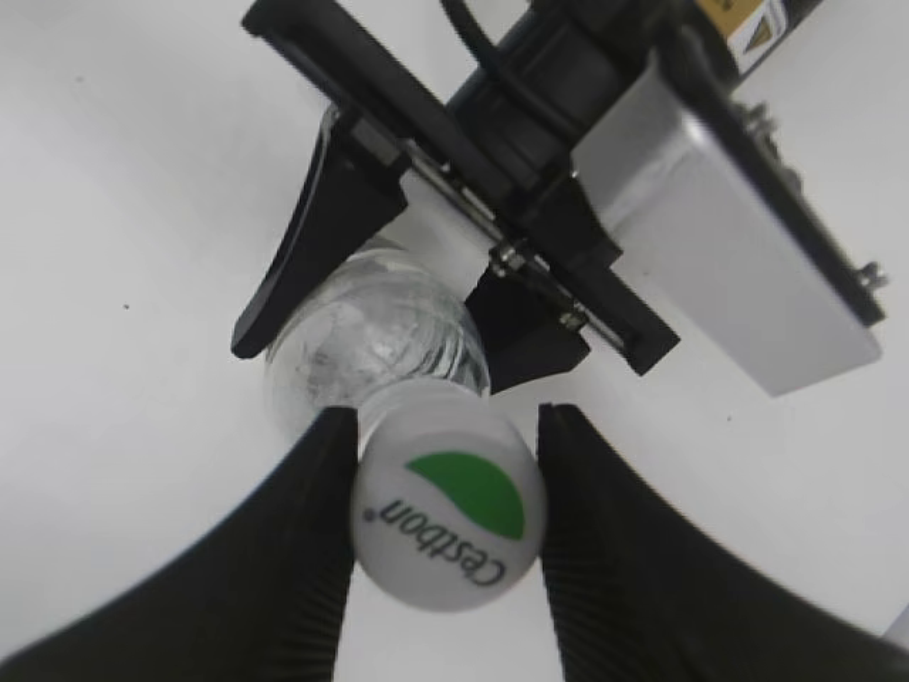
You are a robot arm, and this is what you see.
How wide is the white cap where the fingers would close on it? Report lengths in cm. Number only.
3.0
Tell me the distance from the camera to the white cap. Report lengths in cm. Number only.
10.6
